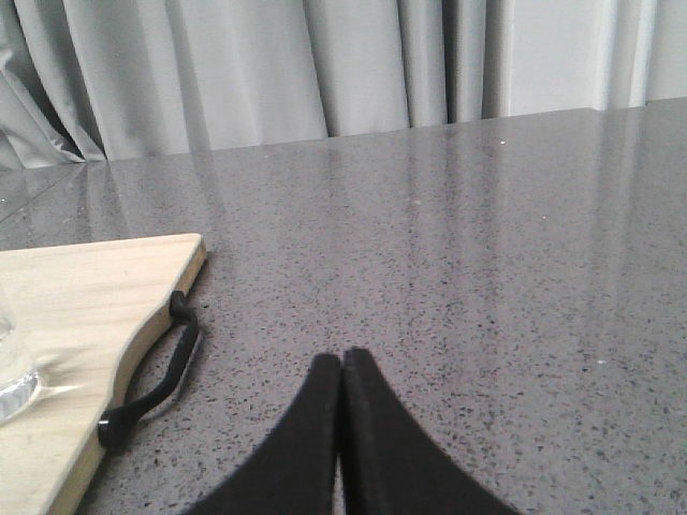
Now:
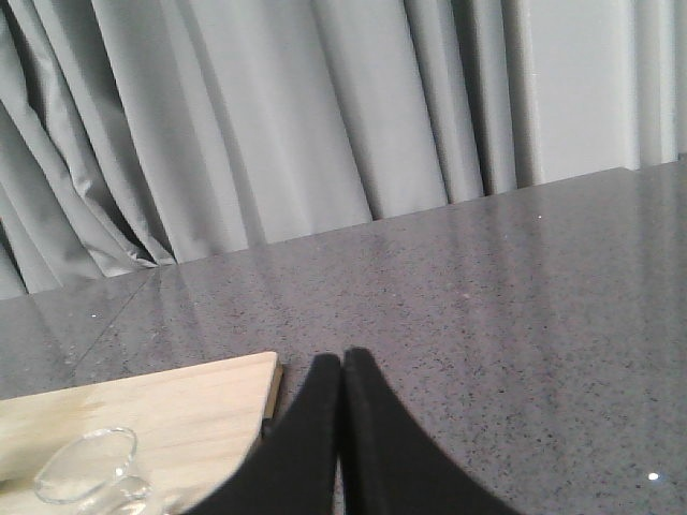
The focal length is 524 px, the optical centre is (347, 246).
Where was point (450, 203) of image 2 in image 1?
[411, 127]
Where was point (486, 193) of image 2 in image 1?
[450, 121]
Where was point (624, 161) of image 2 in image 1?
[592, 101]
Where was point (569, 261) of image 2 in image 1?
[528, 179]
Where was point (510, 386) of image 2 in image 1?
[454, 279]
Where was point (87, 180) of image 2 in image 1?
[8, 50]
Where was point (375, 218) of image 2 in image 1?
[330, 135]
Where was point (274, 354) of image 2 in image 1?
[198, 236]
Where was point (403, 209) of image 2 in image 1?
[361, 129]
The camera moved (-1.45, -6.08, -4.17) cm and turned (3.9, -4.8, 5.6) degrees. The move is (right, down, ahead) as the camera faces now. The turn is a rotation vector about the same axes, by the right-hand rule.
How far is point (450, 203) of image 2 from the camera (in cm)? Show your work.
Match in image 1: (411, 127)
Lens distortion: small
Without the rotation = (411, 127) rotated by (-3.9, 4.8, -5.6) degrees = (445, 155)
Shift in y = 155 − 203 = -48 px
Pixels from centre = 155 − 246 = -91 px
Depth = (focal length × move down − pixels from centre × move ahead) / shift = (524 × (-6.08) − (-91) × (-4.17)) / (-48) = (-3185.92 − 379.47) / (-48) = -3565.39 / (-48) = 74.3 cm
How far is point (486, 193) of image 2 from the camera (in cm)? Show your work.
Match in image 1: (450, 121)
Lens distortion: small
Without the rotation = (450, 121) rotated by (-3.9, 4.8, -5.6) degrees = (483, 145)
Shift in y = 145 − 193 = -48 px
Pixels from centre = 145 − 246 = -101 px
Depth = (focal length × move down − pixels from centre × move ahead) / shift = (524 × (-6.08) − (-101) × (-4.17)) / (-48) = (-3185.92 − 421.17) / (-48) = -3607.09 / (-48) = 75.1 cm
